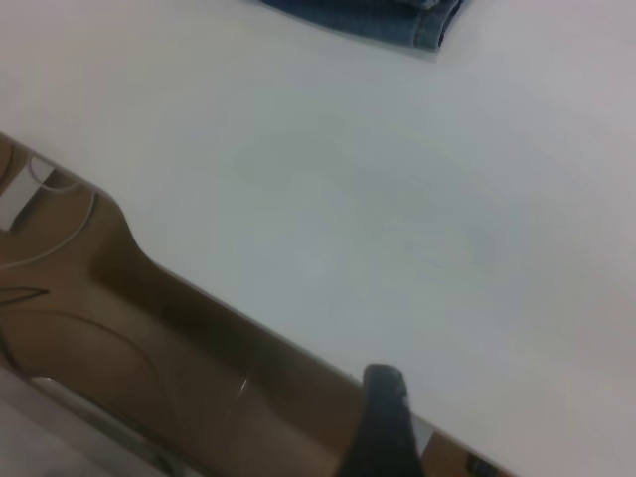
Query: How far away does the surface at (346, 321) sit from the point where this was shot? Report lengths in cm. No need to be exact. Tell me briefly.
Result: 38 centimetres, roughly.
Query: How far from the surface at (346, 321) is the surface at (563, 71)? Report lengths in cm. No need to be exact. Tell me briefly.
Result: About 24 centimetres.
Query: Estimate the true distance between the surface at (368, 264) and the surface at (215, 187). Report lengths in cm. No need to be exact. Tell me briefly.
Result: Estimated: 12 centimetres.
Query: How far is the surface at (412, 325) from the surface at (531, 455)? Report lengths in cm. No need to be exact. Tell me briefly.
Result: approx 10 centimetres
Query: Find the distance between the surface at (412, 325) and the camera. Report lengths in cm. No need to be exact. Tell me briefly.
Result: The camera is 38 centimetres from the surface at (412, 325).
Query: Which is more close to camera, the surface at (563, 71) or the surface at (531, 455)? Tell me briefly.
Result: The surface at (531, 455) is closest.
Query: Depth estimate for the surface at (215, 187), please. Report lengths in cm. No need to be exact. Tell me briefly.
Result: I'd say 41 centimetres.
